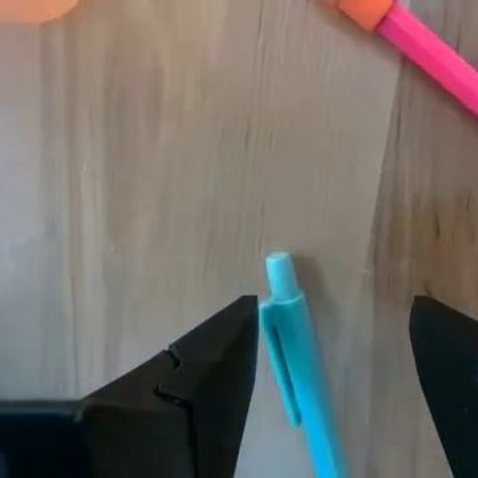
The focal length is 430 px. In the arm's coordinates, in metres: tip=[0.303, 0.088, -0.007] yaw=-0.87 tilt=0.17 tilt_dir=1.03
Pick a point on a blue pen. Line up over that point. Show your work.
Blue pen: pixel (283, 311)
Going straight down, the gripper lands at: (342, 309)
Error right in the picture: about -0.016 m
Error up in the picture: about 0.000 m
Picture right, in the arm's axes = (cos(yaw), sin(yaw)) = (cos(-0.87), sin(-0.87)) = (0.645, -0.764)
Picture up, in the arm's axes = (-sin(yaw), cos(yaw)) = (0.764, 0.645)
Move = error right * picture right + error up * picture up = -0.016 * (0.645, -0.764) + 0.000 * (0.764, 0.645) = (-0.010, 0.012) m
Goal = tip + move = (0.303, 0.088) + (-0.010, 0.012) = (0.293, 0.100) m
Length of the move = sqrt((-0.010)^2 + 0.012^2) = 0.016 m
Lined up before the move (within 0.02 m)? 0.016 < 0.02, so yes
